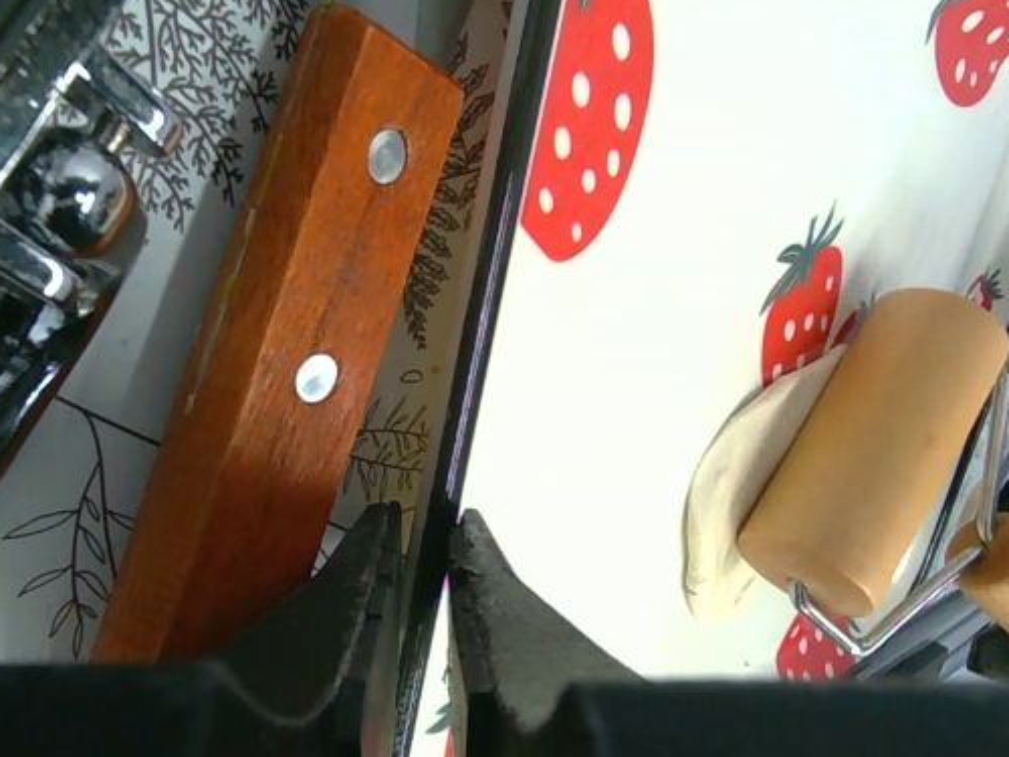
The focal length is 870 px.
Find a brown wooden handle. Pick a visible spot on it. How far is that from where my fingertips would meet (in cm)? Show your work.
Where the fingertips would meet: at (419, 524), depth ≈ 14.9 cm
Brown wooden handle: at (253, 457), depth ≈ 11.3 cm
Forward = object depth - fingertip depth = 11.3 - 14.9 = -3.6 cm
Right of the fingertips ≈ -2.1 cm
Down from the fingertips ≈ -1.3 cm
Straight-line distance = sqrt(forward^2 + right^2 + down^2) = sqrt((-3.6)^2 + (-2.1)^2 + (-1.3)^2) = 4.4 cm
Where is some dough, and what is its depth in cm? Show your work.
Location: (745, 455)
Edges: (693, 613), (781, 378)
Span in pixels = sqrt((781 - 693)^2 + (613 - 378)^2) = 251 px
Physical span ≈ 7.4 cm
Distance = focal length * physical span / span in pixels = 870 * 7.4 / 251 = 25.6 cm
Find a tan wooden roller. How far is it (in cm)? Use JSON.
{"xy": [858, 481], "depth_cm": 24.5}
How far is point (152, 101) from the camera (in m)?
0.069
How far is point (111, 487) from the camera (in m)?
0.116
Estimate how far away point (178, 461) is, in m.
0.113
